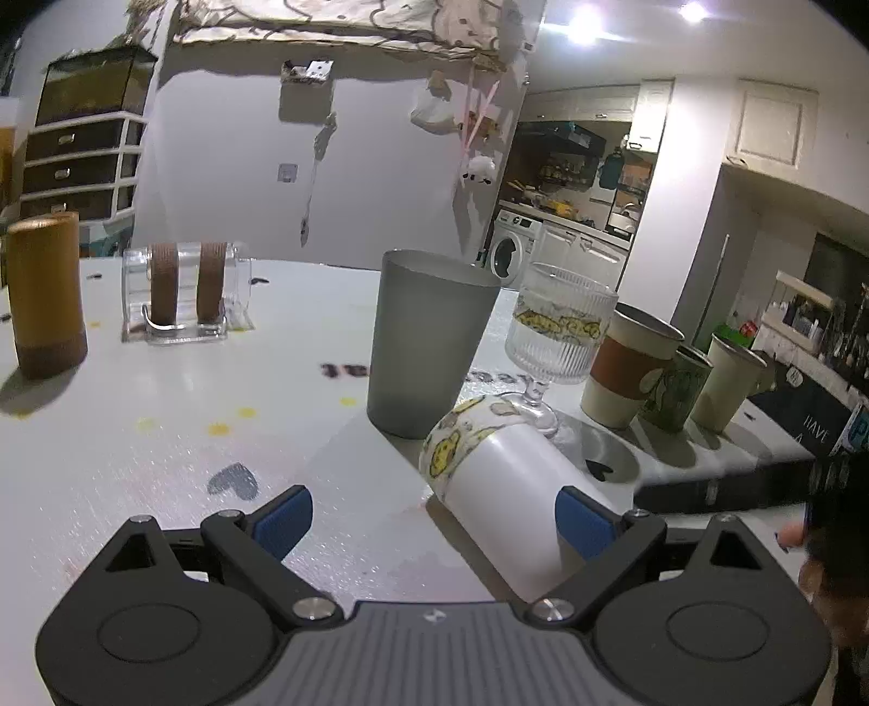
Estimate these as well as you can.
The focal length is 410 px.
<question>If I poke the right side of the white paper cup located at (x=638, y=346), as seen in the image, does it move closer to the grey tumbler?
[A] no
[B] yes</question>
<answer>[B] yes</answer>
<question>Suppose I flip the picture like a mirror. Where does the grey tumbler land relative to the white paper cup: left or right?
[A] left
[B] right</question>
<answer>[B] right</answer>
